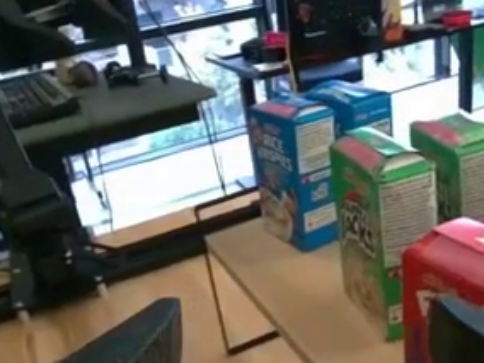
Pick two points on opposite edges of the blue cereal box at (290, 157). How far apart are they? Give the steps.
Real span ~ 12.9 cm
Edges: (290, 97), (292, 244)
Apparent span = sqrt((292 - 290)**2 + (244 - 97)**2) = 147 px
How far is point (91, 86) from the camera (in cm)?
140.2
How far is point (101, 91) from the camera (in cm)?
134.2
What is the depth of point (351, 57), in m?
2.422
